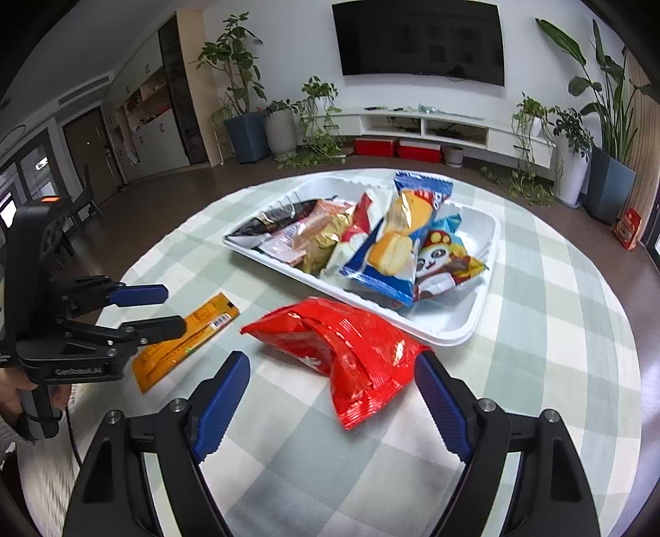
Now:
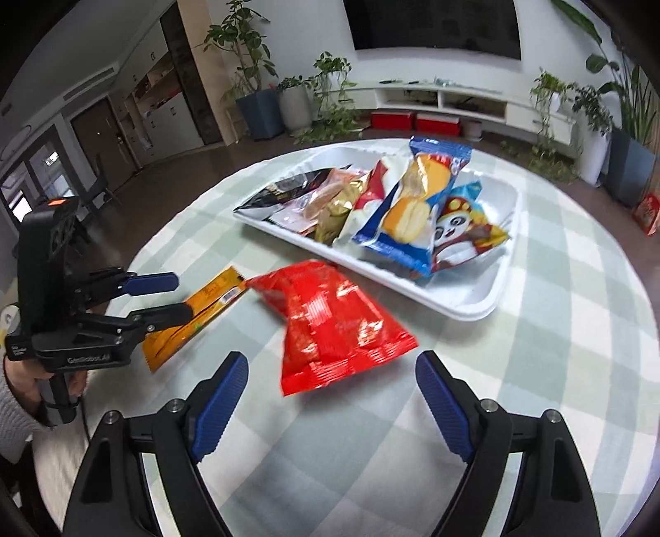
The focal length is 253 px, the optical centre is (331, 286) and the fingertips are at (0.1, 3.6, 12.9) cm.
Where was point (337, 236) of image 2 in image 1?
[324, 267]
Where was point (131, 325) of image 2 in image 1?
[123, 337]
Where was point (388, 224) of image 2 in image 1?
[373, 257]
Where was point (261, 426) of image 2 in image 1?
[254, 448]
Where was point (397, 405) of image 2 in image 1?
[384, 427]
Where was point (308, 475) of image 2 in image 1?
[302, 491]
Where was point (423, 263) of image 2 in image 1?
[405, 294]
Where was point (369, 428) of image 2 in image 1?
[359, 446]
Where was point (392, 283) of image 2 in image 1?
[376, 312]
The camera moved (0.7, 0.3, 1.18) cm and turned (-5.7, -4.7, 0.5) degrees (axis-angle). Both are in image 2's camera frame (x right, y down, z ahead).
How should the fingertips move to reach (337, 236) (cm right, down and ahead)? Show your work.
Same point in image 1: (324, 267)
Lens distortion: small
Corrected for the turn = (324, 267) rotated by (5.7, 4.7, -0.5) degrees = (345, 241)
Shift in x = 345 - 337 = 8 px, too small to triangulate
Depth: about 21.4 cm
Right of the camera = (x - centre x) * depth / focal length = (337 - 331) * 21.4 / 253 = 0.5 cm
Down from the camera = (y - centre y) * depth / focal length = (236 - 286) * 21.4 / 253 = -4.2 cm
From the fingertips = (right, down, depth) - fingertips = (0.5, -4.2, 21.4) - (0.1, 3.6, 12.9) = (0.4, -7.8, 8.5) cm
Between the fingers? no
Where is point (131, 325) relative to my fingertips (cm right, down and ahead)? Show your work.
Same point in image 1: (123, 337)
Lens distortion: too large to triangulate
Depth: about 13.3 cm
Right of the camera: about -13.8 cm
Down from the camera: about 2.6 cm
From the fingertips = (right, down, depth) - fingertips = (-13.8, 2.6, 13.3) - (0.1, 3.6, 12.9) = (-13.9, -1.0, 0.4) cm
Between the fingers? no
